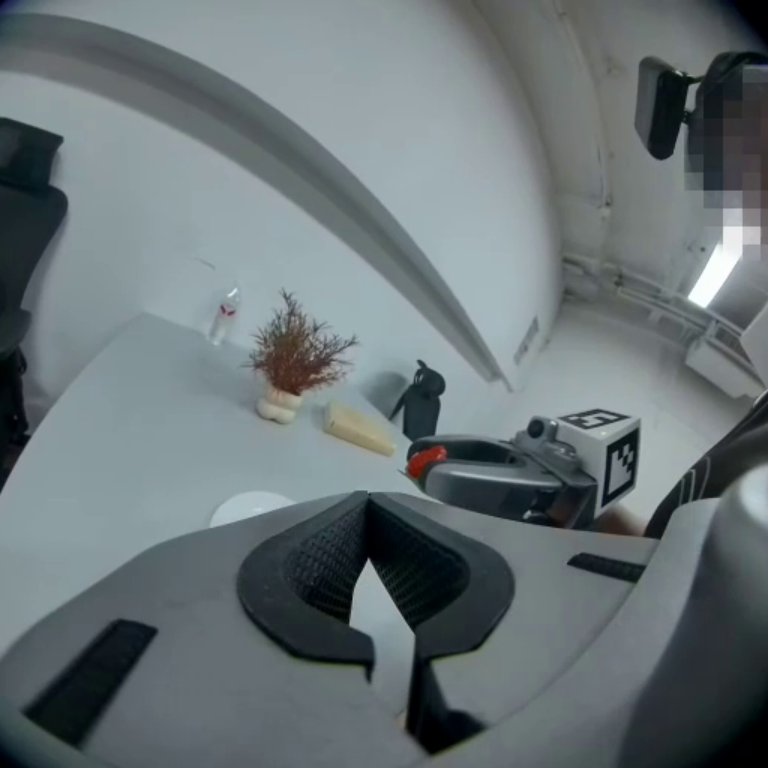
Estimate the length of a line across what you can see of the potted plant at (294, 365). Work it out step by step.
Real span ≈ 18.9 cm
Edge pixels: (255, 341), (326, 386)
Span in pixels = √((326 - 255)² + (386 - 341)²) = 84 px
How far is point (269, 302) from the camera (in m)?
0.821
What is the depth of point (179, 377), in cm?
42.9
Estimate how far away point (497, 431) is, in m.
2.849
